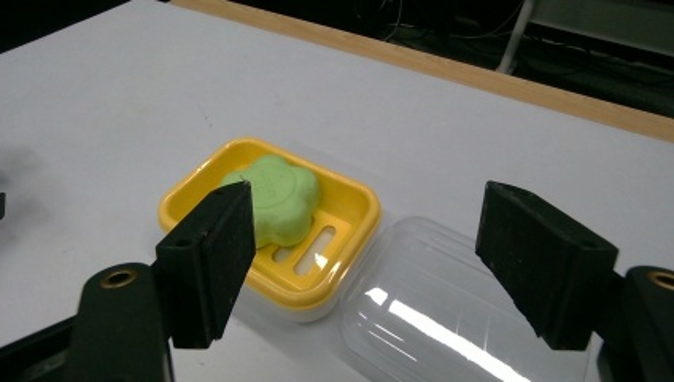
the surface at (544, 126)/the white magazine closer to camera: No white magazine visible
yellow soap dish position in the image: (361, 201)
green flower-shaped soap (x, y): (278, 198)
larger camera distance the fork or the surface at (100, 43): No fork visible
